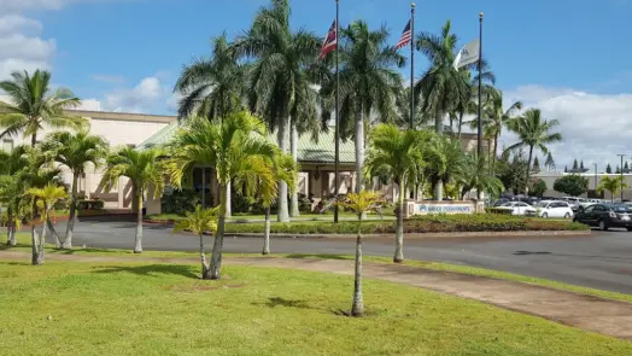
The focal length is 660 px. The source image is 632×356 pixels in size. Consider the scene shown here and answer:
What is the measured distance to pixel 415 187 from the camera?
18.5 meters

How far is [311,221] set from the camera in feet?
115

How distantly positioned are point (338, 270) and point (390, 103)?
72.5 feet

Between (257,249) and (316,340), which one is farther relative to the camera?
(257,249)

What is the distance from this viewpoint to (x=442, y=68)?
4065 centimetres

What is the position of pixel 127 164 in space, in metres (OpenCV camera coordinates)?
(-5.52, -0.39, 19.59)

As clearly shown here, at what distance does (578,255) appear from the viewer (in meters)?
20.6

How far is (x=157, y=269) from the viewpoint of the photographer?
1417cm

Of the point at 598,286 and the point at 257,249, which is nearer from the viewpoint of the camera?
the point at 598,286

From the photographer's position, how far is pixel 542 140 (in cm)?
6941

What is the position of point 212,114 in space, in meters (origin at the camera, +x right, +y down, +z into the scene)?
(-5.96, -3.71, 38.40)

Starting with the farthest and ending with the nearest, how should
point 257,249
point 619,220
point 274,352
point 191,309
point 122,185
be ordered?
1. point 122,185
2. point 619,220
3. point 257,249
4. point 191,309
5. point 274,352

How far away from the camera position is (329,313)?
9643 millimetres

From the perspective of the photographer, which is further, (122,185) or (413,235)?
(122,185)

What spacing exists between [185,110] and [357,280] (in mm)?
32023

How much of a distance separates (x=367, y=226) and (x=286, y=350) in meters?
22.6

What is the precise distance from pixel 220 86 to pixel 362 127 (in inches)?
330

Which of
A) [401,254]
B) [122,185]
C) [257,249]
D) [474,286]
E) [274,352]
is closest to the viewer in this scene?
[274,352]

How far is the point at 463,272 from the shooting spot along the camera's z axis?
1505cm

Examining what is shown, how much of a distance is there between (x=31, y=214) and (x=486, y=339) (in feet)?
40.5

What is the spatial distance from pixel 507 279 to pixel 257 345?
782 centimetres

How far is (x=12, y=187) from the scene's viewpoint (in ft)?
59.3

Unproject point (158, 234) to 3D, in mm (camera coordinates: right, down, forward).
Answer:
(-6977, 2517, 29622)
